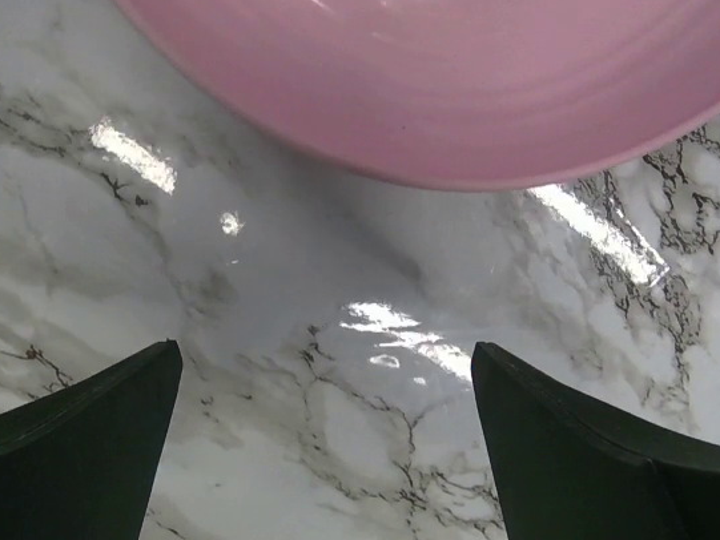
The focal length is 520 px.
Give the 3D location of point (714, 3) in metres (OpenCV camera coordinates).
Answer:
(0.095, -0.072, 0.144)

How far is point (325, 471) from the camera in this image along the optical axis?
0.631 ft

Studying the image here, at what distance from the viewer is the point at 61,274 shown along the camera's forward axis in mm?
156

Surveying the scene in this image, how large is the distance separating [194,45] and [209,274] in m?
0.07

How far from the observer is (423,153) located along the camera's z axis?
15.0 cm

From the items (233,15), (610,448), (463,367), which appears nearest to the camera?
(610,448)

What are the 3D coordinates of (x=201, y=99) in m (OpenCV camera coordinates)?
(-0.043, -0.046, 0.142)

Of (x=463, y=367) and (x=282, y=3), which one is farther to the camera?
(x=463, y=367)

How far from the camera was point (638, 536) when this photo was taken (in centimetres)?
6.6

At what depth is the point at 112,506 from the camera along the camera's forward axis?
105 millimetres

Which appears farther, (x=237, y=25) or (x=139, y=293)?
(x=139, y=293)

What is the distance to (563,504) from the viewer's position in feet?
0.29

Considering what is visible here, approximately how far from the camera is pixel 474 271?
0.17m

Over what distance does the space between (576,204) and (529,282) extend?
2.8 centimetres

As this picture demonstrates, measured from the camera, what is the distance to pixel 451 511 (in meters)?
0.20

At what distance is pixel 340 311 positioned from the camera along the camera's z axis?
169 mm

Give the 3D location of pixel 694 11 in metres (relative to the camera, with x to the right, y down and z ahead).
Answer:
(0.090, -0.070, 0.145)

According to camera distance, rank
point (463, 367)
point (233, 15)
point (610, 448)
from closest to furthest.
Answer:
point (610, 448) → point (233, 15) → point (463, 367)

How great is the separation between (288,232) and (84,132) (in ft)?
0.20

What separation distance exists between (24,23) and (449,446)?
0.18 meters

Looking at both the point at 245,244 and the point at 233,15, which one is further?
the point at 245,244

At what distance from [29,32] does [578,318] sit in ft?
0.60
